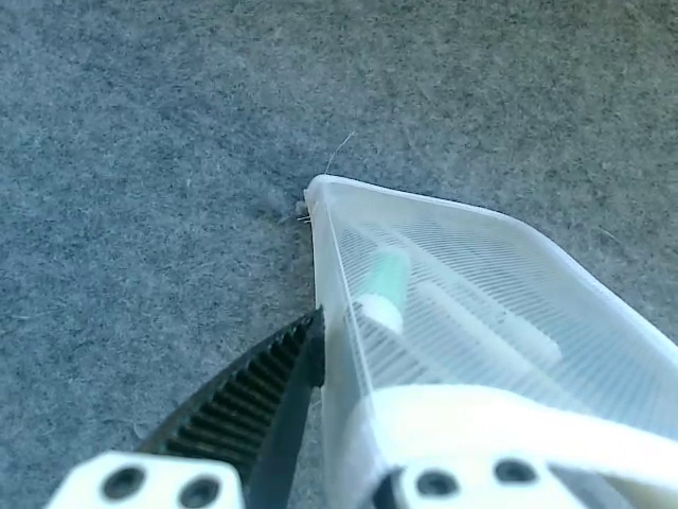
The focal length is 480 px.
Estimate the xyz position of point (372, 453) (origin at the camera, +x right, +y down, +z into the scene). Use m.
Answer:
(0.006, 0.037, 0.091)

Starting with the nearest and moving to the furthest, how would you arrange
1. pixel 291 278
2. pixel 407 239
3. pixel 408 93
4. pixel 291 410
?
pixel 291 410 < pixel 407 239 < pixel 291 278 < pixel 408 93

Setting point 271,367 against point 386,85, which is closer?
point 271,367

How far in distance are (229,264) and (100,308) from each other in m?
0.071

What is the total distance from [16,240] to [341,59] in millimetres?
213

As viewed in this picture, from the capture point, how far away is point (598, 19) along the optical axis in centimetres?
31.4

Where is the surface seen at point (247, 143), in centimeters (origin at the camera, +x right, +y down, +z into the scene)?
(-5.3, -6.6, 28.0)

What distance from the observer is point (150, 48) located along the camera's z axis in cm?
29.0

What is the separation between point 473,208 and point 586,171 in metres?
0.076

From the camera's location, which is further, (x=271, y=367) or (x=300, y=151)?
(x=300, y=151)

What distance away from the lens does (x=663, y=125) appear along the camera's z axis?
0.299 m

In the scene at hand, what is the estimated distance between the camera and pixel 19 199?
26.6 centimetres

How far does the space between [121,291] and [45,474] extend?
0.096 m

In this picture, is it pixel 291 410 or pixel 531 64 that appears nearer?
pixel 291 410

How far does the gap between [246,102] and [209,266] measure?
3.98 inches

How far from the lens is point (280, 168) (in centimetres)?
27.8

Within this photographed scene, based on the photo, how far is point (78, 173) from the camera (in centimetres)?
27.1

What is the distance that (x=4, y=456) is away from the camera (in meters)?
0.236

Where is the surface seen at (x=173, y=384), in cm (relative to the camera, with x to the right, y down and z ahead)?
(-8.6, 6.7, 24.9)

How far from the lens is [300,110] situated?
28.7 cm

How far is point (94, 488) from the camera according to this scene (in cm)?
7.1

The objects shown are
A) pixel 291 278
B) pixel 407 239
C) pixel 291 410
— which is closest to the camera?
pixel 291 410

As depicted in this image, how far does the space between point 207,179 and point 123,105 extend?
68mm
